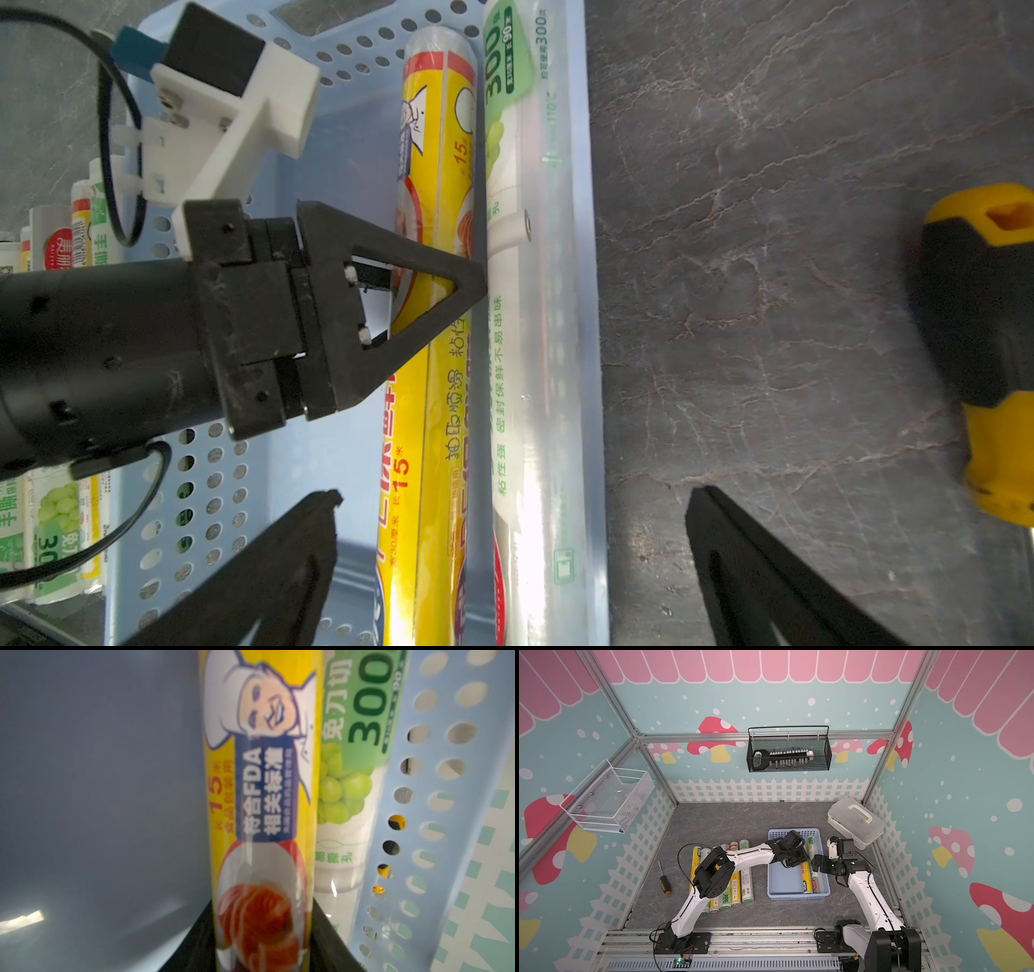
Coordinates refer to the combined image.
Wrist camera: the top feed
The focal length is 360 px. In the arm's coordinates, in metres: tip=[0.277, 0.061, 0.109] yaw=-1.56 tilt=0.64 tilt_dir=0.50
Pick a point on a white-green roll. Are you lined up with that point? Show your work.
White-green roll: at (520, 364)
Going straight down, the gripper lands at: (558, 457)
Error right in the picture ≈ -0.016 m
Error up in the picture ≈ 0.036 m
Picture right, in the arm's axes = (cos(yaw), sin(yaw)) = (cos(-1.56), sin(-1.56)) = (0.011, -1.000)
Picture up, in the arm's axes = (-sin(yaw), cos(yaw)) = (1.000, 0.011)
Move = error right × picture right + error up × picture up = -0.016 × (0.011, -1.000) + 0.036 × (1.000, 0.011) = (0.036, 0.016) m
New position = tip + move = (0.277, 0.061) + (0.036, 0.016) = (0.313, 0.077) m
Distance to move = √(0.036² + 0.016²) = 0.039 m
Lined up (within 0.02 m)? 0.039 ≥ 0.02, so no
